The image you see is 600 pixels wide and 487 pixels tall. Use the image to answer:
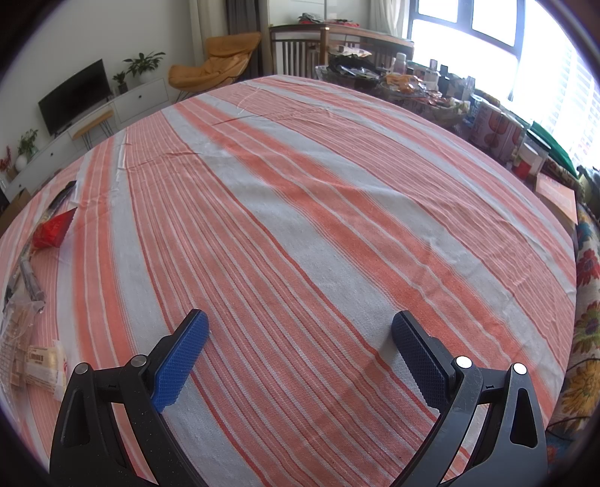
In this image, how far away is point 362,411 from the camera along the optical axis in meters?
0.085

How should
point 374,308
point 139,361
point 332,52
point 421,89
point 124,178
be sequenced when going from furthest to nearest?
point 332,52 → point 421,89 → point 124,178 → point 374,308 → point 139,361

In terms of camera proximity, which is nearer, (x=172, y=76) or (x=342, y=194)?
(x=342, y=194)

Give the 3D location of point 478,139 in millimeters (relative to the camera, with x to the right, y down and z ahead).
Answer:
(465, -280, 406)

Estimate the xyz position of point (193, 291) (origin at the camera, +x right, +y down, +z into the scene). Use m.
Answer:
(-0.061, 0.025, 0.125)

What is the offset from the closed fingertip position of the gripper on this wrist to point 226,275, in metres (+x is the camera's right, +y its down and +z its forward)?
(-0.042, -0.020, 0.002)

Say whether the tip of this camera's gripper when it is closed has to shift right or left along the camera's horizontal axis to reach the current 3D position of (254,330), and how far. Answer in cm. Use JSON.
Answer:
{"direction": "left", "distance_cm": 2.3}

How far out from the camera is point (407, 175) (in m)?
0.189

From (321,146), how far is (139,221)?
186 mm

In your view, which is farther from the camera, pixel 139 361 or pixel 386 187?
pixel 386 187

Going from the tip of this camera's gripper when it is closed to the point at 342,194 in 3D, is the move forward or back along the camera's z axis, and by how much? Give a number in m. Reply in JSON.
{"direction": "forward", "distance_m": 0.041}

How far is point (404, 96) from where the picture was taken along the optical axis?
413 millimetres

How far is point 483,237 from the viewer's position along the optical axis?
0.472ft

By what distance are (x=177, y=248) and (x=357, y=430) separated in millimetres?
152

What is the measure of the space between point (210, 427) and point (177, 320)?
6.2cm

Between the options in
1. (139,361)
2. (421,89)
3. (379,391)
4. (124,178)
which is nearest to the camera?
(139,361)

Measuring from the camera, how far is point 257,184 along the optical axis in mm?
181

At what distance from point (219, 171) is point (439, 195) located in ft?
0.652

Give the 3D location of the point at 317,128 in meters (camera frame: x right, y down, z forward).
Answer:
(0.024, -0.140, 0.244)

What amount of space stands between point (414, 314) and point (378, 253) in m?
0.044

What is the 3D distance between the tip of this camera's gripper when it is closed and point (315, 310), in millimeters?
15

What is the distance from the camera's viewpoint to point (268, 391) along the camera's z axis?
0.305 feet

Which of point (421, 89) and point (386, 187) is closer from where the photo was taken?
point (386, 187)

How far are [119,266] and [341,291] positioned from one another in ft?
0.519

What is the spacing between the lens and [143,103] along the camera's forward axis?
5.496 ft

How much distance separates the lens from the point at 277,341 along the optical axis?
108 mm

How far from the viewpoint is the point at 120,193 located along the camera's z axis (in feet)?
0.621
